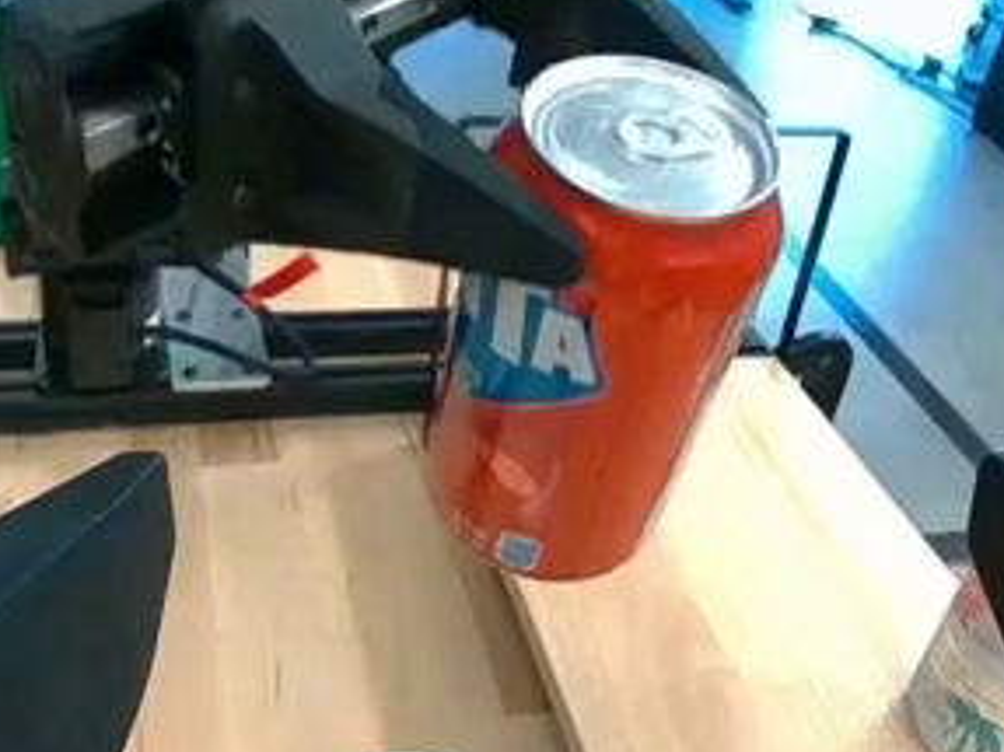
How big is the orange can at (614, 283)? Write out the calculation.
True span ≈ 12.3 cm
Opposite edges: (542, 575), (670, 63)
Apparent span = √((670 - 542)² + (575 - 63)²) = 528 px
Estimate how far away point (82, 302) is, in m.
0.549
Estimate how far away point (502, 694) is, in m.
0.469
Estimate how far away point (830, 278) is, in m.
2.666
